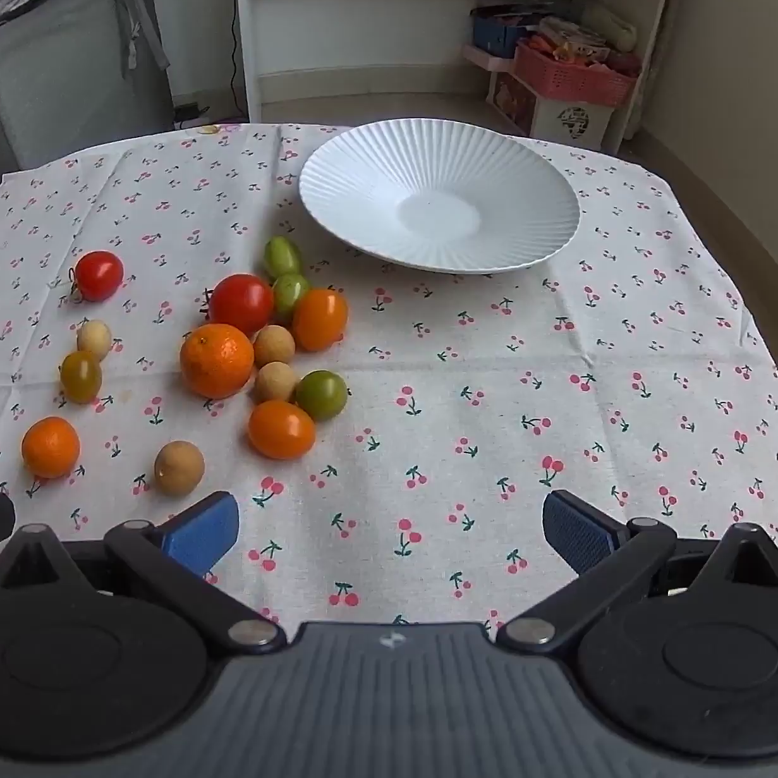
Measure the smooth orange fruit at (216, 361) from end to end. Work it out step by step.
Real span ≈ 4.1 cm
Edge pixels: (216, 323), (216, 398)
Span in the image = 398 - 323 = 75 px
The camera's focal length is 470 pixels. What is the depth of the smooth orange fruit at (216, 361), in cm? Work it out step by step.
Distance = focal length * real span / span in the image = 470 * 4.1 / 75 = 25.7 cm
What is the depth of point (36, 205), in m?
0.373
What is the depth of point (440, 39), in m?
1.128
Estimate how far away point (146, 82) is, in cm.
78.6
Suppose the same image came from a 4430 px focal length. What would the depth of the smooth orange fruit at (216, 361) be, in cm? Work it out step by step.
Distance = focal length * real span / span in the image = 4430 * 4.1 / 75 = 242.2 cm
